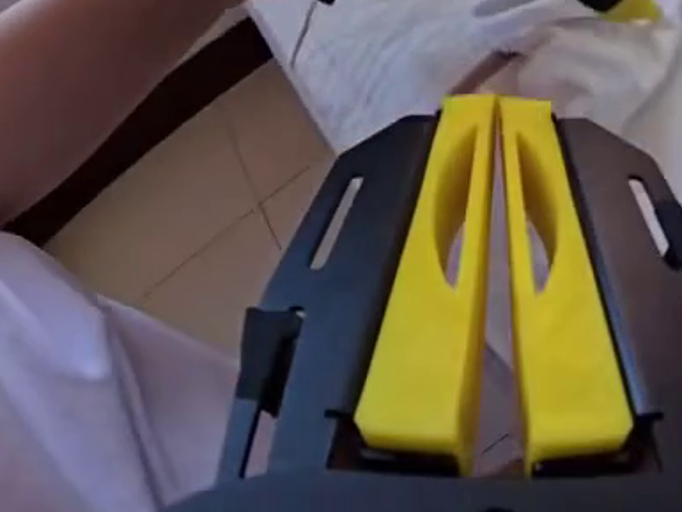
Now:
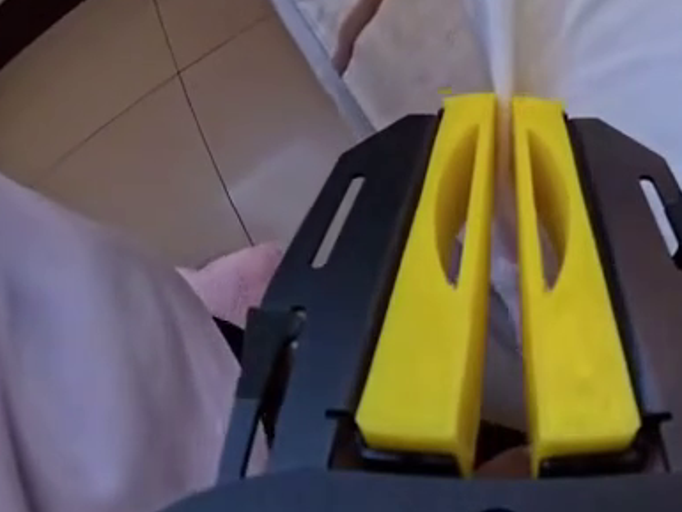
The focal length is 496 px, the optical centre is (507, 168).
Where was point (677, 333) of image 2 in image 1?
on the gripper
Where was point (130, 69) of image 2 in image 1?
[213, 202]
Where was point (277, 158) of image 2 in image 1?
hidden
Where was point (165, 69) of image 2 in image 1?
[247, 202]
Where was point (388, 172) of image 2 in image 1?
on the gripper
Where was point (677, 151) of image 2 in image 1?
hidden
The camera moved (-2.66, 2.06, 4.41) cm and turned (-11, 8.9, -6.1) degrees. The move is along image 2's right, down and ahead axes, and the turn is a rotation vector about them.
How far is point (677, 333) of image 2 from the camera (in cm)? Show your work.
Same point in image 1: it moves with the camera, so can't triangulate
Depth ≈ 7.2 cm
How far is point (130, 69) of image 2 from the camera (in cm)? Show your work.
Same point in image 1: (213, 202)
Lens distortion: too large to triangulate
Depth ≈ 89.9 cm
